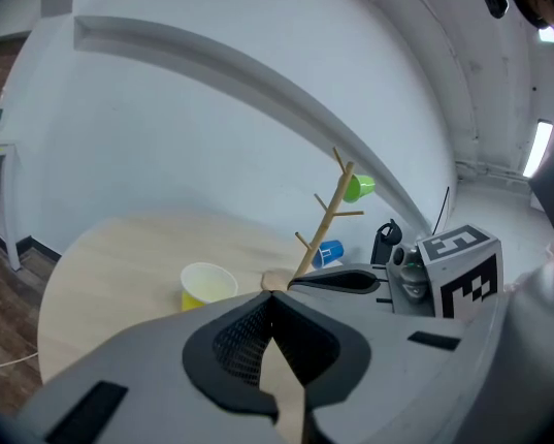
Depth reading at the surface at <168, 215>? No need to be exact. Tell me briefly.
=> Depth: 479 mm.
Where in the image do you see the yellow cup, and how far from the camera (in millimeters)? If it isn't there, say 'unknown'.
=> <205, 286>, 202 mm
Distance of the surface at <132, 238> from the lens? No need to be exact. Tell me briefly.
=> The camera is 278 mm from the surface at <132, 238>.
